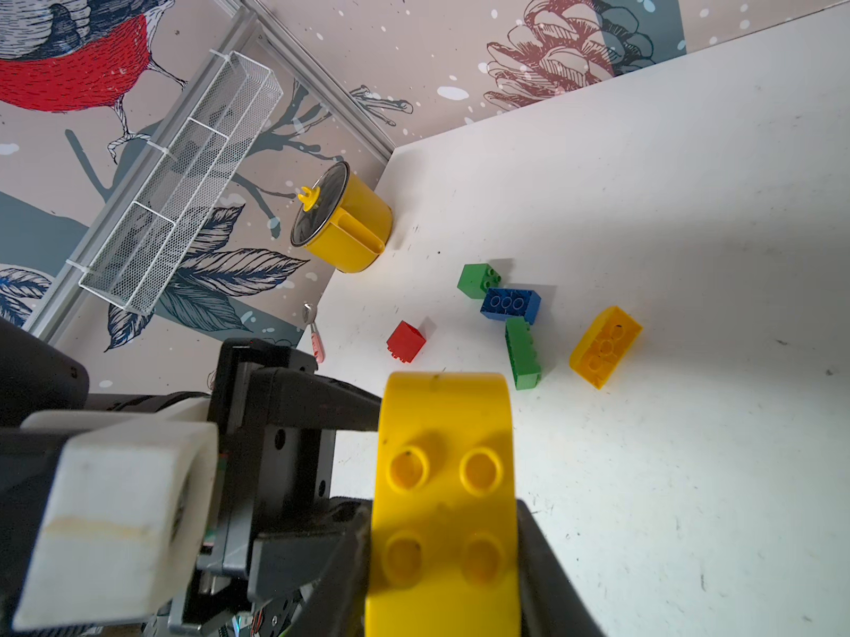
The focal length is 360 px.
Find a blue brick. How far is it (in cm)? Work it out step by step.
Position in the image: (504, 303)
Opposite edges: (483, 301), (539, 308)
Size in the image = √((539 − 483)² + (308 − 301)²) = 56 px
True size ≈ 6.7 cm
Distance from the camera = focal length × true size ÷ size in the image = 360 × 6.7 ÷ 56 = 43.1 cm
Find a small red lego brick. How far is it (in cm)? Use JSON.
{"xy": [405, 343], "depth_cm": 48.9}
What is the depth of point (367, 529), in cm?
8.2
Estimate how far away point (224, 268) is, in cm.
71.5
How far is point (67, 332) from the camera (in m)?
0.570
